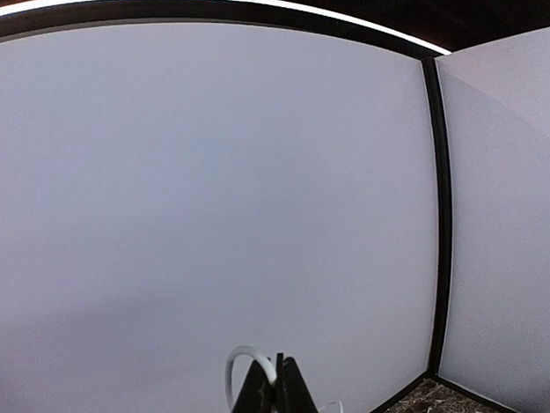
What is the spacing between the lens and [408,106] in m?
0.667

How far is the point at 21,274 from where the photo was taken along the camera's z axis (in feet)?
1.052

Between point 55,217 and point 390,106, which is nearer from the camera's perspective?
point 55,217

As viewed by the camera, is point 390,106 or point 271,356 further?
point 390,106

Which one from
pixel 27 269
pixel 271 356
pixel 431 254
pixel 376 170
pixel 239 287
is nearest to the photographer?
pixel 27 269

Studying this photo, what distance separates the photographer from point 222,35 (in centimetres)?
43.9

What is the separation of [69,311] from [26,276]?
83mm

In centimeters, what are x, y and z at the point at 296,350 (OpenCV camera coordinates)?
(4.3, 28.3, 55.0)

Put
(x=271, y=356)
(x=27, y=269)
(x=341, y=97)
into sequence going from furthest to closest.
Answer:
(x=341, y=97) → (x=271, y=356) → (x=27, y=269)

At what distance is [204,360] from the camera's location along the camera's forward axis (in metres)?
0.462

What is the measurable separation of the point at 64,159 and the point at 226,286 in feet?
1.040

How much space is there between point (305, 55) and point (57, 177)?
1.530 feet

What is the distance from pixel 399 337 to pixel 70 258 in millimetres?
765

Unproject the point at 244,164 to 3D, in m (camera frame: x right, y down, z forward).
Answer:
(-0.049, -0.067, 0.475)

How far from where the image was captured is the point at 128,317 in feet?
1.316

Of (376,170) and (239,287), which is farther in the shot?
(376,170)

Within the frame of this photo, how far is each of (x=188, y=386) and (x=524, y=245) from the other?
79.0 cm

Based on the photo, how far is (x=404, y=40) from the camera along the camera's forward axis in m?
2.825

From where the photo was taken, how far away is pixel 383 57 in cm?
61.9

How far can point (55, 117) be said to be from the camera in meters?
0.332

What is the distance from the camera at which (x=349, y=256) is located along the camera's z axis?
596mm

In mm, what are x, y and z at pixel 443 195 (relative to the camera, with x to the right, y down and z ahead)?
(458, -30, 737)

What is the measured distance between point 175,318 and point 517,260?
0.768 m
